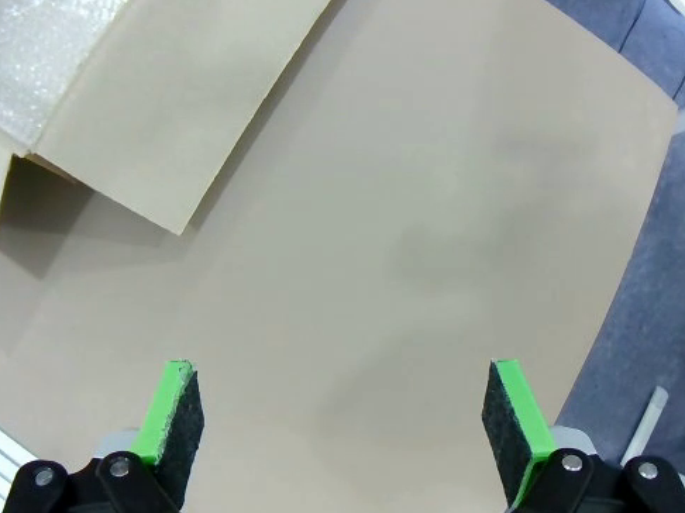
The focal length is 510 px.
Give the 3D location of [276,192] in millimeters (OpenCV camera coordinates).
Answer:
(-52, -50, 397)

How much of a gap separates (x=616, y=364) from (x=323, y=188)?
4.356 ft

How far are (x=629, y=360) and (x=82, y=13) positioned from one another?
157.3 cm

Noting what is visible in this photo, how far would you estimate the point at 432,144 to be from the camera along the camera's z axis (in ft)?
1.350

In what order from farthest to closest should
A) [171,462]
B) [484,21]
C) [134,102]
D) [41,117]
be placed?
[484,21]
[41,117]
[134,102]
[171,462]

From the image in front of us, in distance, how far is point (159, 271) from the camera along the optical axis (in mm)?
386

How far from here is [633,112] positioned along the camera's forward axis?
43.6 centimetres

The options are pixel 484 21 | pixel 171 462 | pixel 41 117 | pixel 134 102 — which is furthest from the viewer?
pixel 484 21

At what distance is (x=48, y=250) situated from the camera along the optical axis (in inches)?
14.82

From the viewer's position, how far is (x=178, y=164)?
349mm

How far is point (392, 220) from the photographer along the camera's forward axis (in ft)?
1.330

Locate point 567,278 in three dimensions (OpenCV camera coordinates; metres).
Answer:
(0.197, 0.020, 0.419)

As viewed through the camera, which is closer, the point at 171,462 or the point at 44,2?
the point at 171,462

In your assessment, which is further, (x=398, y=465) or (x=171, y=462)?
(x=398, y=465)

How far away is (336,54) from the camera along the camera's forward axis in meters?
0.406

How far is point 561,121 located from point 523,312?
17.8 centimetres

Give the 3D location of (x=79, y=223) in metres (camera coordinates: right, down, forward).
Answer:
(-0.216, -0.026, 0.380)

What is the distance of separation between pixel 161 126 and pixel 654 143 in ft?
1.485

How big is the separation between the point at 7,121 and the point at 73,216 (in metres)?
0.108

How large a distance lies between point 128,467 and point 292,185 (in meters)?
0.327

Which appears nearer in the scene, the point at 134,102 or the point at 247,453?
the point at 134,102

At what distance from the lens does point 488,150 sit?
416 mm

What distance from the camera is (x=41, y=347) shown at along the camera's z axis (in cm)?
37.2
